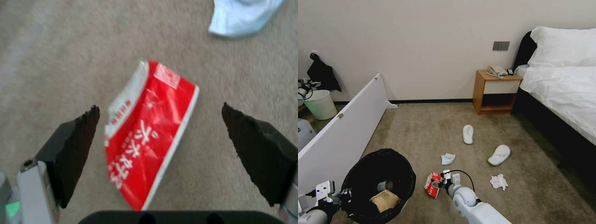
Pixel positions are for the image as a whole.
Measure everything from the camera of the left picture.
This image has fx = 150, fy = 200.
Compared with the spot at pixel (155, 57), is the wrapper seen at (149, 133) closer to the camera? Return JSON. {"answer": true}
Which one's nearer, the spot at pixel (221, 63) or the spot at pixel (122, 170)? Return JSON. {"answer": "spot at pixel (122, 170)"}
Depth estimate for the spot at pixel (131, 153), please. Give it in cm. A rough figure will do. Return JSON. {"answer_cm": 20}
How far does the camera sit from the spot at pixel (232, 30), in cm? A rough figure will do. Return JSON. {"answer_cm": 25}
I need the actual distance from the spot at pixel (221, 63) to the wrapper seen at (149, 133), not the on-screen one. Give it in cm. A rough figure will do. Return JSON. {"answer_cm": 15}
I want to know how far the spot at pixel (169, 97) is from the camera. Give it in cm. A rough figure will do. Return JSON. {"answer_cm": 22}
